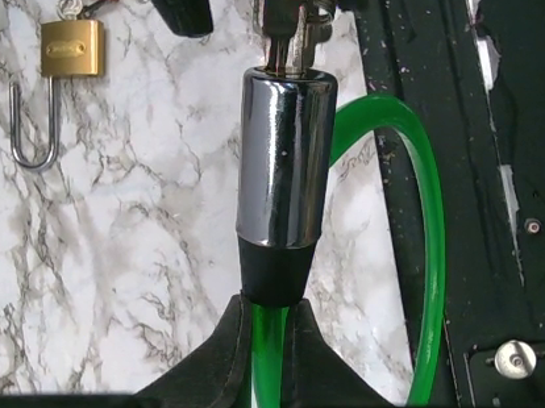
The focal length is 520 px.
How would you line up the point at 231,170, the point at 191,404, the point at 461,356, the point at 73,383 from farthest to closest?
the point at 73,383 > the point at 231,170 > the point at 461,356 > the point at 191,404

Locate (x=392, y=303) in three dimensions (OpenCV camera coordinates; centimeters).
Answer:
(9.5, 7.8, 39.7)

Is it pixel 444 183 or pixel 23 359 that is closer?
pixel 444 183

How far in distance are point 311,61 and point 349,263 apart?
306 millimetres

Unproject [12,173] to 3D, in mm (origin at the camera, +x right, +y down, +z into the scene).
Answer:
(-236, -27, 482)

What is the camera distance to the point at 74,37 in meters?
0.452

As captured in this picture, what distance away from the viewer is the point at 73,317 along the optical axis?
462 mm

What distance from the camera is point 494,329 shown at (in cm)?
37.8

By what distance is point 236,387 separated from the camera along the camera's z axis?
0.270 ft

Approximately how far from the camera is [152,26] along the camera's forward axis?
45.4cm

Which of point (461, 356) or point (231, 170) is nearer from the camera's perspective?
point (461, 356)

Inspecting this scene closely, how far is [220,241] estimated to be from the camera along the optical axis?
0.432m

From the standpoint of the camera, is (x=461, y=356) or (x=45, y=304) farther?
(x=45, y=304)

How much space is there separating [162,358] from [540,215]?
0.326 meters

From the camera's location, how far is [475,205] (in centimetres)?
38.6

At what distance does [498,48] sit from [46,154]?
386 mm

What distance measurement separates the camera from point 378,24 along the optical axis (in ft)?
1.349

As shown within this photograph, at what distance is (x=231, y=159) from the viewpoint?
0.433m

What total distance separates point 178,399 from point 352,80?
1.204 ft

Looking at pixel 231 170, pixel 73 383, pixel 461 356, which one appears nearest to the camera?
pixel 461 356

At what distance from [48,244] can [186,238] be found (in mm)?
133

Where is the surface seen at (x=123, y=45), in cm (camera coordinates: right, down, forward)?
(-12.8, -13.5, 46.0)

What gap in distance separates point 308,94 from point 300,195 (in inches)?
0.91
